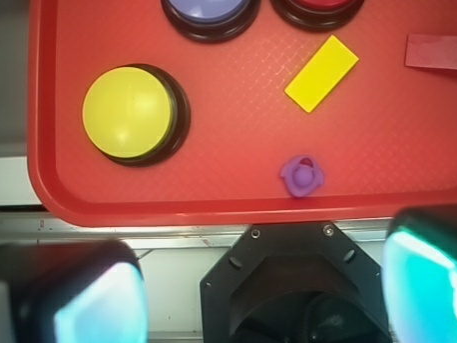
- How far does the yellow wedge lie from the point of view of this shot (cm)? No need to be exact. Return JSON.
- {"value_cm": 28}
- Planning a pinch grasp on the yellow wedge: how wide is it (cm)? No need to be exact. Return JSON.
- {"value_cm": 3}
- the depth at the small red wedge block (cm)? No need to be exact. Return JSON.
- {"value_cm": 28}
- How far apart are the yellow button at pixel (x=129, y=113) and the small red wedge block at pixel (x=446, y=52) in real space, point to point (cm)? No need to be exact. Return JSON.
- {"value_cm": 27}
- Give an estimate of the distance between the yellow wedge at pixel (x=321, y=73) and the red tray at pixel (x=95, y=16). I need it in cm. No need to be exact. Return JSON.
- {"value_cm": 21}
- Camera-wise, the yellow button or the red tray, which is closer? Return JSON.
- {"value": "yellow button"}
